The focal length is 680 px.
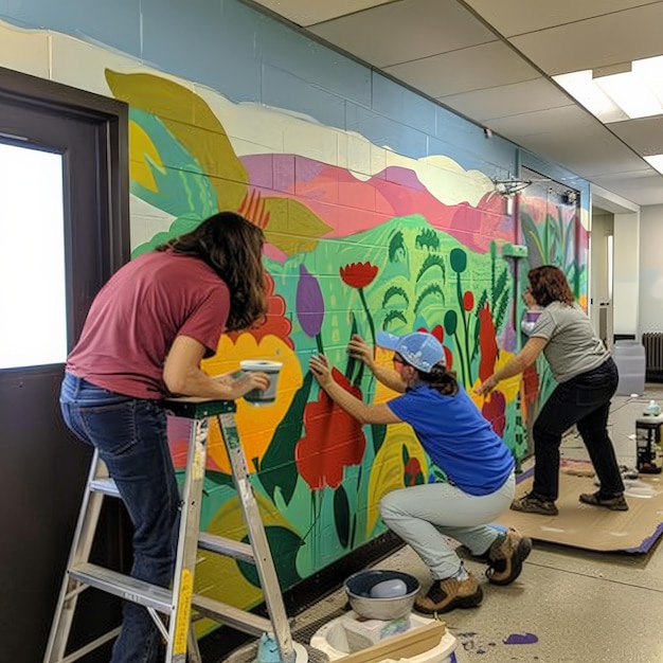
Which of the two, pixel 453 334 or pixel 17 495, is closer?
pixel 17 495

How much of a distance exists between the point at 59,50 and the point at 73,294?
691 millimetres

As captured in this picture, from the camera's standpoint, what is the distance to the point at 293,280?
2.83 m

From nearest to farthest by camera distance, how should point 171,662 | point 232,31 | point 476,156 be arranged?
point 171,662, point 232,31, point 476,156

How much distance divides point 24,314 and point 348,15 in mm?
1732

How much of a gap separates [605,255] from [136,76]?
9.25 meters

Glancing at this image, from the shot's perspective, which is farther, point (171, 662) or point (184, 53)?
point (184, 53)

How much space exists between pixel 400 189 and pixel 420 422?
52.7 inches

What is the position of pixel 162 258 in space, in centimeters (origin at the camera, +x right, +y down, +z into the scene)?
(-45, -19, 182)

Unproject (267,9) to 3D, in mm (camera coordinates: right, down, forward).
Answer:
(-246, -1239, 2629)

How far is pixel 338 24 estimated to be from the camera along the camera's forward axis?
2.82 m

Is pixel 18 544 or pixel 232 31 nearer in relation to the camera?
pixel 18 544

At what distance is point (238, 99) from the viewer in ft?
8.31

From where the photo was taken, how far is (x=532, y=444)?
221 inches

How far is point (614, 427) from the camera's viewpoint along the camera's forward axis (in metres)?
6.65

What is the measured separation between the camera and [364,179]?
3301 millimetres

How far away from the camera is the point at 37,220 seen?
6.44 ft

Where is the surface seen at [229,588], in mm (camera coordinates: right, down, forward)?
(-380, 955, 2545)

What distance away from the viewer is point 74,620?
209 centimetres

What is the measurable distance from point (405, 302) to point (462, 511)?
1.20 m

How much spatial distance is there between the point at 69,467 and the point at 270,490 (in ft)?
2.95

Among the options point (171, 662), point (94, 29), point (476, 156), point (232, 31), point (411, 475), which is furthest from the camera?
point (476, 156)

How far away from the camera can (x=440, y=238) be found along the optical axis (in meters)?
4.04
